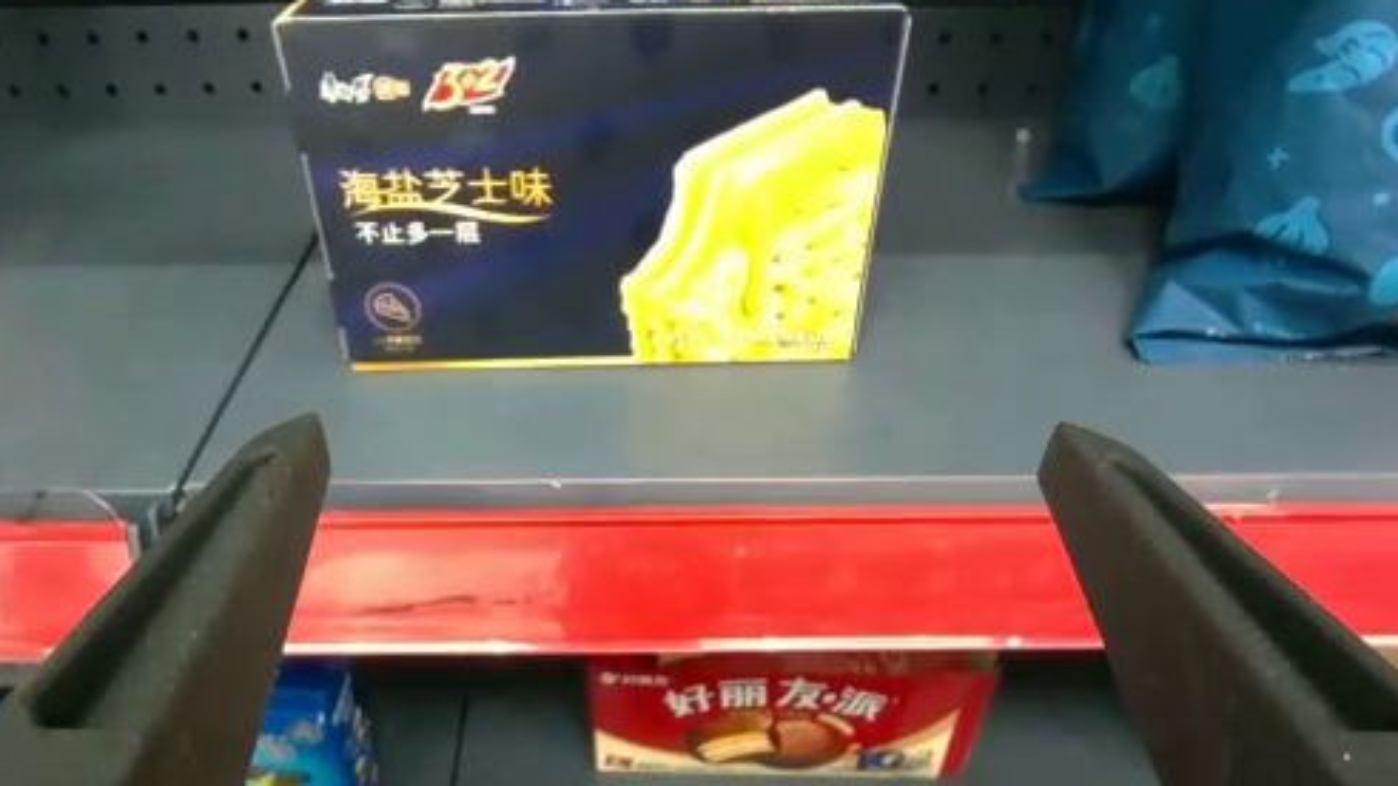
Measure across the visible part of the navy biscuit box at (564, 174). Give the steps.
Real size ≈ 16.8 cm
Edges: (308, 180), (881, 168)
Apparent size = √((881 − 308)² + (180 − 168)²) = 573 px
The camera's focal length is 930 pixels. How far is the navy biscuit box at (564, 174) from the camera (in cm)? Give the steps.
Distance from the camera = focal length × real size ÷ apparent size = 930 × 16.8 ÷ 573 = 27.3 cm
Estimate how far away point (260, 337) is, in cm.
31.7
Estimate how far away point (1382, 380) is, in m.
0.283
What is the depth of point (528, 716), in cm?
68.2
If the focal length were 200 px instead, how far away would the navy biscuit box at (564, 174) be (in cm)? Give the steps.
Distance from the camera = focal length × real size ÷ apparent size = 200 × 16.8 ÷ 573 = 5.9 cm
